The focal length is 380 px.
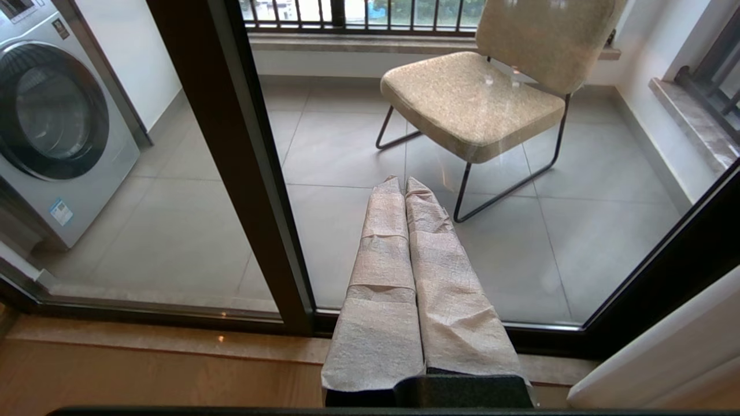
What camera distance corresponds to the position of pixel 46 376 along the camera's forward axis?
1187 mm

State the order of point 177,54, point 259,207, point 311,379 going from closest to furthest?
point 177,54
point 259,207
point 311,379

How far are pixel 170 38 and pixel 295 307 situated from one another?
0.79 m

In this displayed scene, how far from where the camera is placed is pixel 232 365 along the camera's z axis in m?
1.20

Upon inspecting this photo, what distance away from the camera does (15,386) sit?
1.17 meters

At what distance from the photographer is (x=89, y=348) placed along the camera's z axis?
4.081 ft

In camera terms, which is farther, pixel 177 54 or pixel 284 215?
pixel 284 215

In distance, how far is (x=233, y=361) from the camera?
1.21 meters

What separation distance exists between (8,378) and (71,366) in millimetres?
183

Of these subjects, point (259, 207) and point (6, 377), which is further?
point (6, 377)

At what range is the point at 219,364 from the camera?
1.21m

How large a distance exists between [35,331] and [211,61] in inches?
52.71

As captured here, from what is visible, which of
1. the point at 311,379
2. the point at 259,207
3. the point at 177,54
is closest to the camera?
the point at 177,54

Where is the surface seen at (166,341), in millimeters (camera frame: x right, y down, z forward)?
(-694, 414, 1250)

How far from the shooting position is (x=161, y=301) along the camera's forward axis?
1305mm

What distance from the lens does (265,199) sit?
2.472ft

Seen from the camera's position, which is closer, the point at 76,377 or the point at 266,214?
the point at 266,214

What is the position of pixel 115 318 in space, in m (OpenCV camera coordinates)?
(-0.886, 0.347, 1.278)

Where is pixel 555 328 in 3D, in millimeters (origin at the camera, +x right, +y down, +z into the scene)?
(554, 341, 1154)

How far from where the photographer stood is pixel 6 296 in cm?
120.8

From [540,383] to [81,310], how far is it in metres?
1.52

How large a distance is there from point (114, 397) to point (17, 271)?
1.790ft

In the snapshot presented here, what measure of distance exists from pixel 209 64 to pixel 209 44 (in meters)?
0.03
